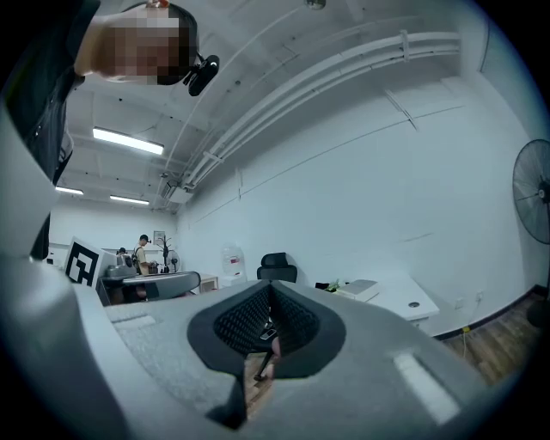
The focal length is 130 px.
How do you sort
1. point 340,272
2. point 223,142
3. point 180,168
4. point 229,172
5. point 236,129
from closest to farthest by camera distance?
point 340,272 < point 236,129 < point 223,142 < point 229,172 < point 180,168

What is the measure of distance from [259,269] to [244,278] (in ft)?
1.547

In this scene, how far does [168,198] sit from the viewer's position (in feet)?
9.991

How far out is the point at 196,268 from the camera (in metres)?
3.053

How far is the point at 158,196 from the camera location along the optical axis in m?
3.205

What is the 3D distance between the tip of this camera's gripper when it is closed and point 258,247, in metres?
1.713

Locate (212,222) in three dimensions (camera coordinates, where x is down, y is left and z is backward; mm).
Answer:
(95, 1272, -2637)

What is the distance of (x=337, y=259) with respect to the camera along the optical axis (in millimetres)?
1142

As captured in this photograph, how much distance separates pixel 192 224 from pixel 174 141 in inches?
87.19

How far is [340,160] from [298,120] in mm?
925

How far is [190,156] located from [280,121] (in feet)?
7.133

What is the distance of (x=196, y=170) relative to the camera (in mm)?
2136

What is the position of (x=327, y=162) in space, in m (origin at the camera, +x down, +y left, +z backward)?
(-0.596, -0.604, -1.287)

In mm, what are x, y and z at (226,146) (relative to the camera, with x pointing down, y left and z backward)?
(-1080, 693, -1768)

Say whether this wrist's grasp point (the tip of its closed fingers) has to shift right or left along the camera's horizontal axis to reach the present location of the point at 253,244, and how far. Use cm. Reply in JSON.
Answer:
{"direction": "left", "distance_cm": 25.4}

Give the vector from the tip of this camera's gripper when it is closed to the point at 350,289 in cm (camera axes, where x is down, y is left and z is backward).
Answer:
(44.7, -55.2, -65.5)

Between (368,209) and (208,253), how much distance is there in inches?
115.70

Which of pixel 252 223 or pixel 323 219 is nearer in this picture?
pixel 323 219

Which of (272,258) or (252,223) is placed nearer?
(272,258)

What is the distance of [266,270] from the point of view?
1502 mm

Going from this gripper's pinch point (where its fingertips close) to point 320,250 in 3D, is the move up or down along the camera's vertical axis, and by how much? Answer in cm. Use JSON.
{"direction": "down", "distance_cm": 28.1}

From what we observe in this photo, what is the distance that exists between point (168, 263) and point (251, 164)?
13.815 feet

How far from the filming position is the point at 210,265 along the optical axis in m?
2.553

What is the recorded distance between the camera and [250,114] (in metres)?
1.306

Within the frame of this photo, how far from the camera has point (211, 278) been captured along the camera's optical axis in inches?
90.07

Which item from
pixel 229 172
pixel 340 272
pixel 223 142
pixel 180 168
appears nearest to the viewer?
pixel 340 272

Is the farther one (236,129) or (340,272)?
(236,129)
